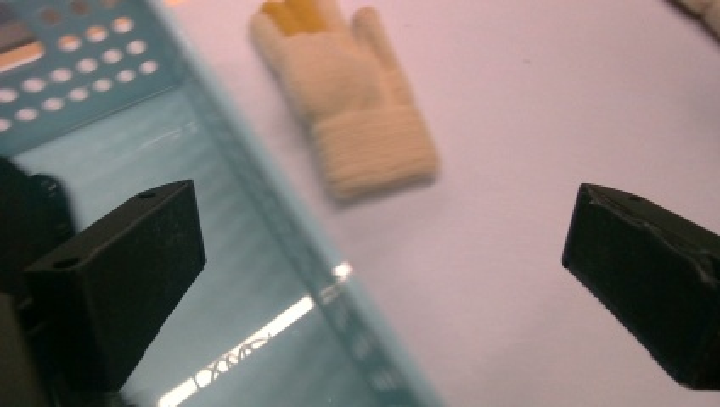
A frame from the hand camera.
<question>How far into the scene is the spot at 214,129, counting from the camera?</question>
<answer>About 216 millimeters.</answer>
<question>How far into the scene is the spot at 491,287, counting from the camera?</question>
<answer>About 210 millimeters.</answer>
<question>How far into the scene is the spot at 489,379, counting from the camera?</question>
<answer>About 188 millimeters.</answer>
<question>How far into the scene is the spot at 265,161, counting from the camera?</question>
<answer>About 146 millimeters.</answer>
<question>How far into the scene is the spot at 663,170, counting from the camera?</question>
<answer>About 252 millimeters.</answer>
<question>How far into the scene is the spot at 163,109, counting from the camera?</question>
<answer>About 250 millimeters.</answer>
